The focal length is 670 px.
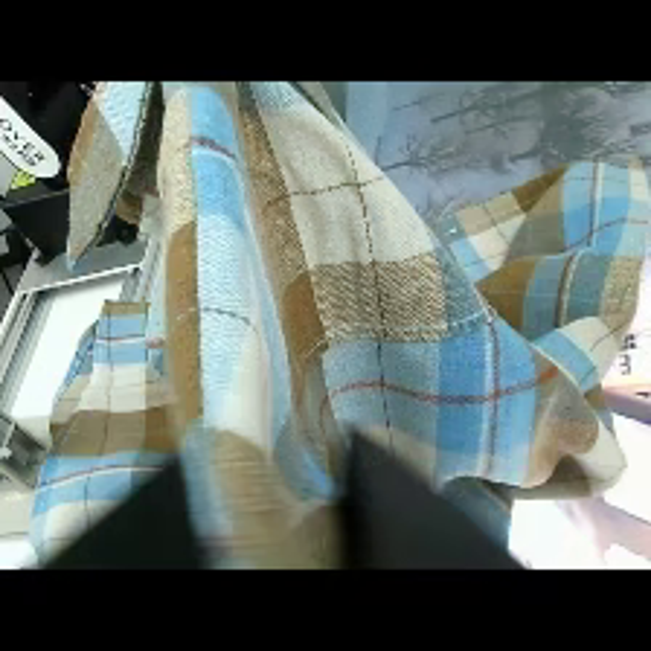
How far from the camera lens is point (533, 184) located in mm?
499

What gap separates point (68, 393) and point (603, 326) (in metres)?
0.418

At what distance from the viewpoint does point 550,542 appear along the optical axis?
1.187 ft

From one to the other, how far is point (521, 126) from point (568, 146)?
5.1 centimetres

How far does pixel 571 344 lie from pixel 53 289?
51.6 cm

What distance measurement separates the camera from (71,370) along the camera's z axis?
59.5 centimetres

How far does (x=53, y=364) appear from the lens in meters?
0.624

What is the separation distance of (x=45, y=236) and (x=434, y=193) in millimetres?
403

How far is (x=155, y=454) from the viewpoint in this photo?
1.638 feet

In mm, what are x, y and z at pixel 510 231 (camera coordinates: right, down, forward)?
(168, -96, 493)

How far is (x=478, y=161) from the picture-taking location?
1.864 ft

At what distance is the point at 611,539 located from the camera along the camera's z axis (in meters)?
0.351

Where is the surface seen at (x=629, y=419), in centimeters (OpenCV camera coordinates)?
(20.0, 3.4, 38.5)

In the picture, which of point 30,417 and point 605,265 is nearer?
point 605,265

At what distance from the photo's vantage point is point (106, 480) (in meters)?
0.483

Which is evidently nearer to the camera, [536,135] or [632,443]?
[632,443]

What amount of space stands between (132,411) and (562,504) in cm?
32.5

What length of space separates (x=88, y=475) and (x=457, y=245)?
1.062 feet

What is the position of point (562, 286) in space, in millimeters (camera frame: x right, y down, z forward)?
(180, -48, 430)

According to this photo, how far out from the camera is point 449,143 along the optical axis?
595mm
